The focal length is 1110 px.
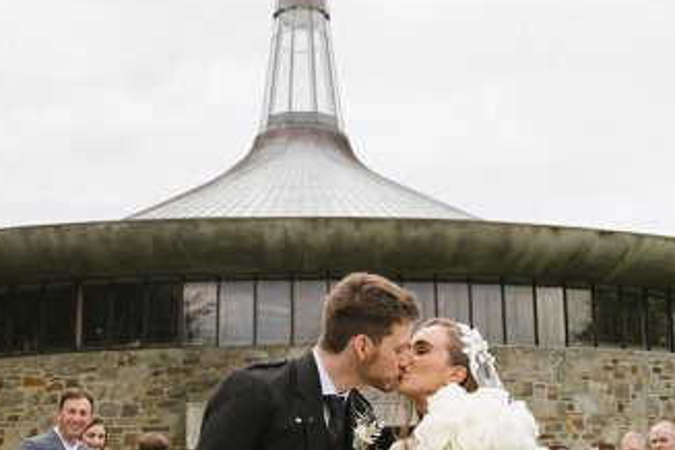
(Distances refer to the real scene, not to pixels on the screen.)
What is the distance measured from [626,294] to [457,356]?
1802cm

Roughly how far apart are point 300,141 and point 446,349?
88.0ft

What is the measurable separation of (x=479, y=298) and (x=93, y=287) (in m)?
7.28

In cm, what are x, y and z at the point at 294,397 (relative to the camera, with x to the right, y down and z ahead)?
(-13, 53, 338)

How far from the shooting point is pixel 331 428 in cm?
348

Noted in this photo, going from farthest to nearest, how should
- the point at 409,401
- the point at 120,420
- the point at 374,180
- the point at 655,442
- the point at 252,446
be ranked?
the point at 374,180
the point at 120,420
the point at 655,442
the point at 409,401
the point at 252,446

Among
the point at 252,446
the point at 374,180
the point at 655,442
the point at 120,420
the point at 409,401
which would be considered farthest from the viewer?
the point at 374,180

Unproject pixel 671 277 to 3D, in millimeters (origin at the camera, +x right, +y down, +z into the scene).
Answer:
(6708, 1047, 21762)

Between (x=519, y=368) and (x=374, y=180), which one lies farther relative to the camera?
(x=374, y=180)

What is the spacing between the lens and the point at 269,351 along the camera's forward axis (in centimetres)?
1994

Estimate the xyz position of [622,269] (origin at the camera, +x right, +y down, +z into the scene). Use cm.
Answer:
(557, 86, 2128)

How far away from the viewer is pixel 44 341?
2110 cm

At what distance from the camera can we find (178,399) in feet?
64.7

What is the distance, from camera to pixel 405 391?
15.1 ft

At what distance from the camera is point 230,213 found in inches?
984

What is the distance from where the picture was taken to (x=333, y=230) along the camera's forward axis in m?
19.5

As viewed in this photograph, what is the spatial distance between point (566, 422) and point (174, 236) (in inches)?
309

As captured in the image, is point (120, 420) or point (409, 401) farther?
point (120, 420)

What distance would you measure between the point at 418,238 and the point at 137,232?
498 centimetres

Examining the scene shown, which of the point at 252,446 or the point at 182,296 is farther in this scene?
the point at 182,296

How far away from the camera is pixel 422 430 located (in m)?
4.10

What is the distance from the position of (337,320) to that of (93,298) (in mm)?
18206

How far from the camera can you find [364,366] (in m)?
3.51
